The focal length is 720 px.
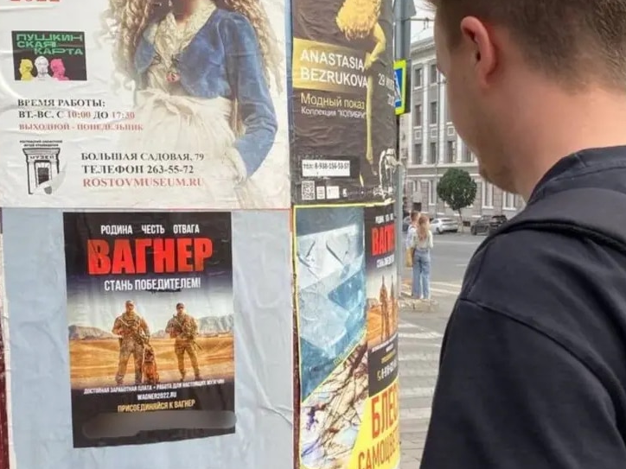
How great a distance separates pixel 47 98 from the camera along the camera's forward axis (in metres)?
2.42

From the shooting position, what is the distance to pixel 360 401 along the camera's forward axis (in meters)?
3.08

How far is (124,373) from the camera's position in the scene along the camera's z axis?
254cm

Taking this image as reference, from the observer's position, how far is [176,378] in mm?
2598

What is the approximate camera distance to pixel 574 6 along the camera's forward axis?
1034 millimetres

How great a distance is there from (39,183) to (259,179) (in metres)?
0.77

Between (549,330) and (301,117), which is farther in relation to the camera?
(301,117)

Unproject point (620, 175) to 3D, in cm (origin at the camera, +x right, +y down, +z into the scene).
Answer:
(43, -8, 100)

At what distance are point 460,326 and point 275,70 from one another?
1.93 m

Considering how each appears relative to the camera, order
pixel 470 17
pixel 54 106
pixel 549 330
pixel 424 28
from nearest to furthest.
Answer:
pixel 549 330, pixel 470 17, pixel 54 106, pixel 424 28

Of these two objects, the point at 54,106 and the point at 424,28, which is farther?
the point at 424,28

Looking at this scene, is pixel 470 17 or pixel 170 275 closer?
pixel 470 17

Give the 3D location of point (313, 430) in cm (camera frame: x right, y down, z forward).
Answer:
(0, 79, 287)

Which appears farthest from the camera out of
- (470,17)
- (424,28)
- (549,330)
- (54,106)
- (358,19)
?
(424,28)

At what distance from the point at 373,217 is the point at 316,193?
0.41 metres

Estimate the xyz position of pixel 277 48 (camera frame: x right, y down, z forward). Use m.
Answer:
(-0.13, -0.69, 2.68)

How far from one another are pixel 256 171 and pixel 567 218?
1.85 metres

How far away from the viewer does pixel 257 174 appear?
267 centimetres

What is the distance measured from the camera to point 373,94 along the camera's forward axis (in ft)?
10.1

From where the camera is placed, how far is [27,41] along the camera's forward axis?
239 cm

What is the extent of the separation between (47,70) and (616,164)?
6.51ft

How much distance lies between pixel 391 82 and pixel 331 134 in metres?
0.60

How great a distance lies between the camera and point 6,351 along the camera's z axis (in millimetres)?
2443
